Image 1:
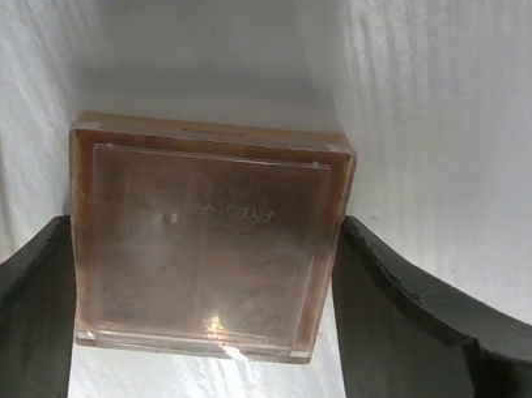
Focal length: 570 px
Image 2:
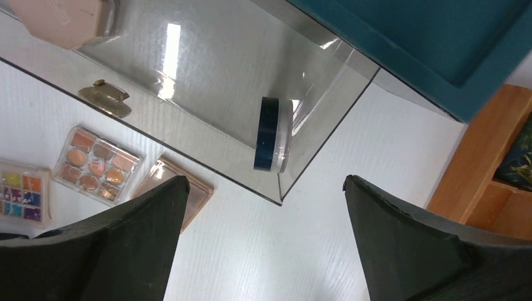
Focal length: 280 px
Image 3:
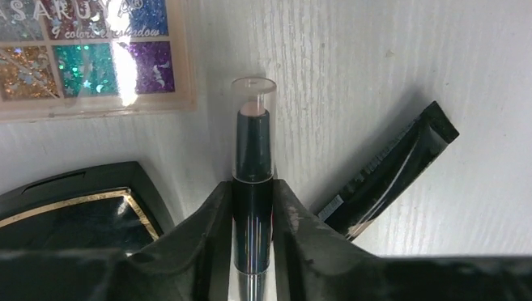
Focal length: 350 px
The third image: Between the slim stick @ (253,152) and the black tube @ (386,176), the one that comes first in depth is the slim stick.
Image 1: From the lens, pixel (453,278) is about 16.5 cm away.
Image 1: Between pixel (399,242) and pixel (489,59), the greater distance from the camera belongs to pixel (399,242).
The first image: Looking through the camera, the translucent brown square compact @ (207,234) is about 14.4 cm away.
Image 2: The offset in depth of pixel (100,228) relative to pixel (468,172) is -19.9 cm.
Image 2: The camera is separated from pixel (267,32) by 25.0 cm.
